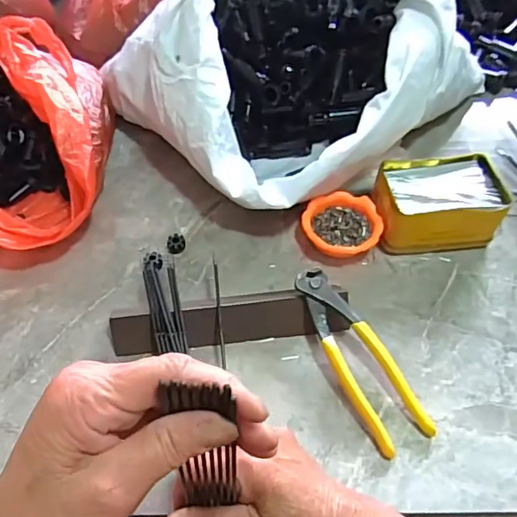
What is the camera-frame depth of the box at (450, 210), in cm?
51.7
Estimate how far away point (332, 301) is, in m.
0.421
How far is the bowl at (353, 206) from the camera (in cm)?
52.1
